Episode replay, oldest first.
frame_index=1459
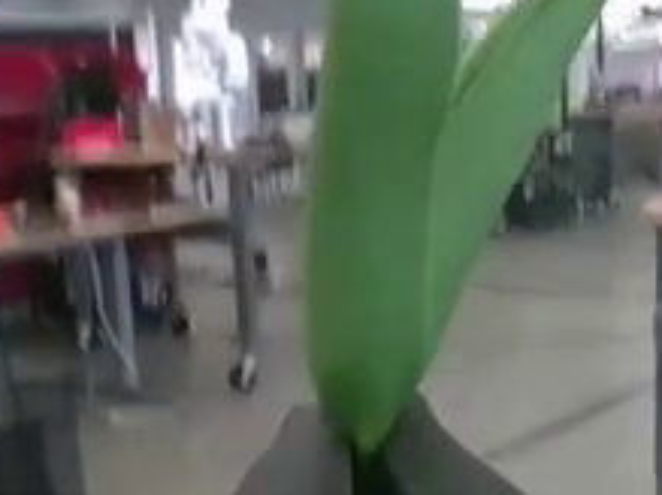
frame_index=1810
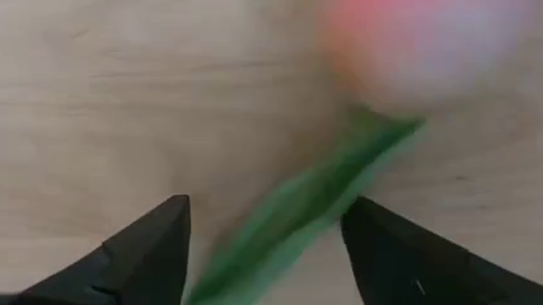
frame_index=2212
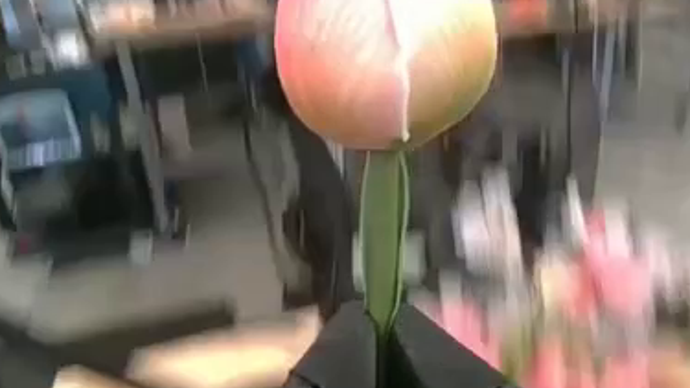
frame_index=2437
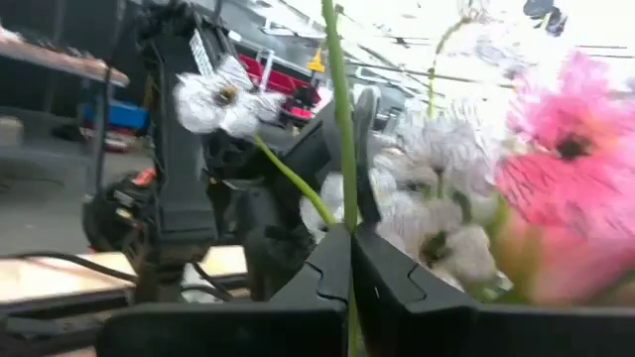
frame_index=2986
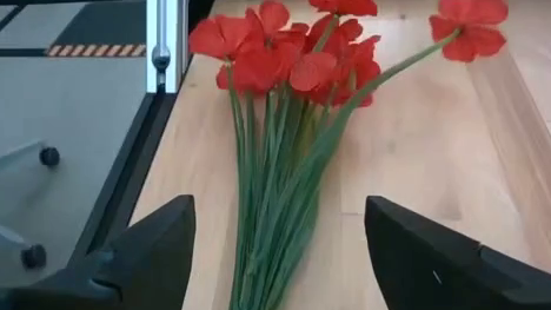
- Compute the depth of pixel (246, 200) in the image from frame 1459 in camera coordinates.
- 3.77 meters
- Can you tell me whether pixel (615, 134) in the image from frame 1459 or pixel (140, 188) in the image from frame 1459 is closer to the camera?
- Pixel (140, 188) in the image from frame 1459
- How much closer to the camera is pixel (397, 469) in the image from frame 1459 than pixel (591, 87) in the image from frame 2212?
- 3.53 meters
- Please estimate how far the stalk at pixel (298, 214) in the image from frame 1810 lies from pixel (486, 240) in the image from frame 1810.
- 0.04 meters
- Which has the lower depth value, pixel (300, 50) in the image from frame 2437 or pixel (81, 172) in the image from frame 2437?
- Pixel (81, 172) in the image from frame 2437
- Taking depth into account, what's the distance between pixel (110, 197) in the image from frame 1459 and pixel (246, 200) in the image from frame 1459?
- 0.56 meters
